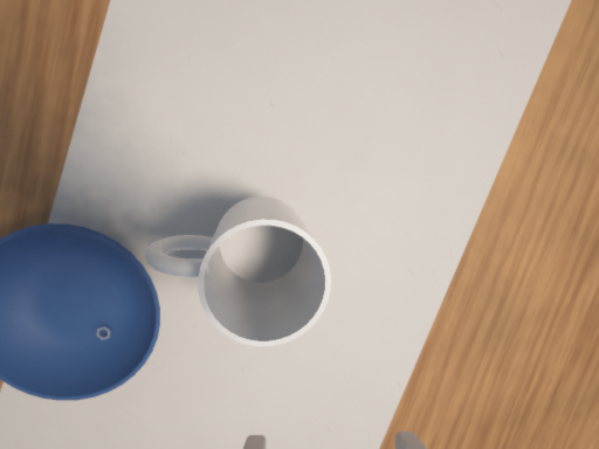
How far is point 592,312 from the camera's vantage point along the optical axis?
36.5cm

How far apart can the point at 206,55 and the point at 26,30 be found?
119mm

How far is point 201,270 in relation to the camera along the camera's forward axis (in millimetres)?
212

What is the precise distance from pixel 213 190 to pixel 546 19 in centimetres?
28.4

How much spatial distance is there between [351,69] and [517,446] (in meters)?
0.369

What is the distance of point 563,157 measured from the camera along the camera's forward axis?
336 millimetres

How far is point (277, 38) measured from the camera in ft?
0.964

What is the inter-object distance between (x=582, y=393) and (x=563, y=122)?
248mm

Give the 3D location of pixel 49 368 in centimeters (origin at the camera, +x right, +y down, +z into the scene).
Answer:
(-18.3, 10.6, 30.1)

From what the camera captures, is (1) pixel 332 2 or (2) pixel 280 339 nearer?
(2) pixel 280 339

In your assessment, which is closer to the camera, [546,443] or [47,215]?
[47,215]

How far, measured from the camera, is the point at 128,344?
30.9cm

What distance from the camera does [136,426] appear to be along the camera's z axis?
0.335 m

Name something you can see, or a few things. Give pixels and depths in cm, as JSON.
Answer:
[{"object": "mug", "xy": [254, 273], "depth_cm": 31.9}, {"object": "bowl", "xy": [69, 310], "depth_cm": 30.8}, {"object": "nut", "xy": [102, 334], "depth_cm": 31.1}]

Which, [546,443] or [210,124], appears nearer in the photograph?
[210,124]

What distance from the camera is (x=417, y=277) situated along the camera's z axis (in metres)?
0.339

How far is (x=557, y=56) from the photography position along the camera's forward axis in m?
0.320

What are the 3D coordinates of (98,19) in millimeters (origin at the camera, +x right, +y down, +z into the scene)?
(-137, -140, 280)
